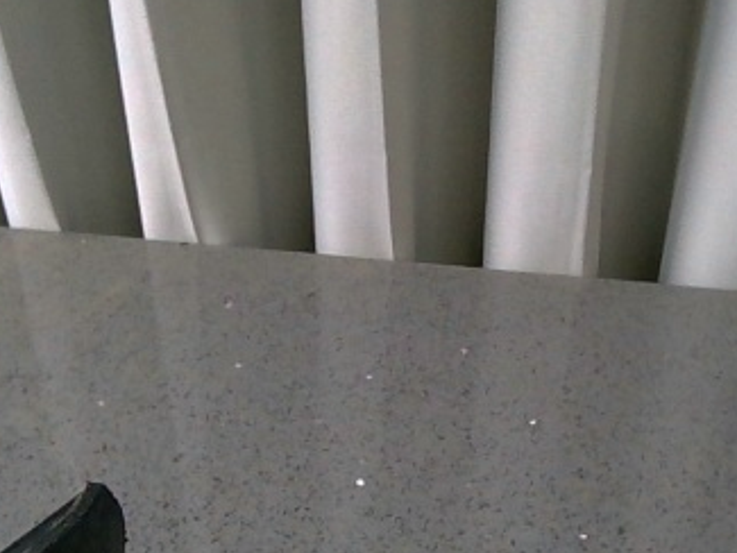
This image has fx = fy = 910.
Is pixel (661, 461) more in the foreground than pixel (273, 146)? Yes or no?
yes
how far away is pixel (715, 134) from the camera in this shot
59.7 cm or so.
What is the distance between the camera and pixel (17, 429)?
Approximately 50.9 cm.
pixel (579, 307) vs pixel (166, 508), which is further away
Pixel (579, 307) is the farther one.
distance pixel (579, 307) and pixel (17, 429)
37.0 cm
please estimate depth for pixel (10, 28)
Depth: 64.0 cm.
